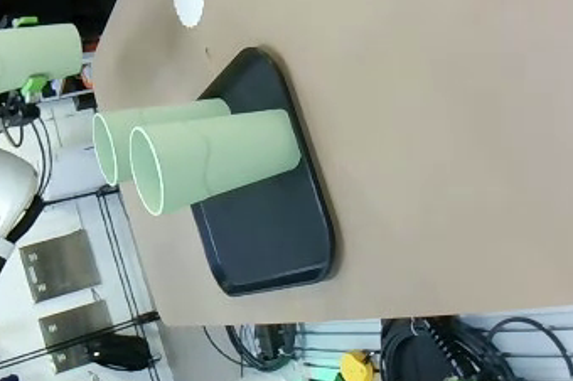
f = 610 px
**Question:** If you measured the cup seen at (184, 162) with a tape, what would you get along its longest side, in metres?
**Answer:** About 0.17 metres.

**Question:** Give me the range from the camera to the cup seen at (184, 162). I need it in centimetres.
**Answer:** About 55 centimetres.

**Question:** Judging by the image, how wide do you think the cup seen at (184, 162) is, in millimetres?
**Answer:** About 69 millimetres.

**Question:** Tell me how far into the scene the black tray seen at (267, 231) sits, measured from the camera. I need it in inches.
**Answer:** About 29 inches.

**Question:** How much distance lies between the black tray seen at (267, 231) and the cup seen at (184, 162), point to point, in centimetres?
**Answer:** About 21 centimetres.

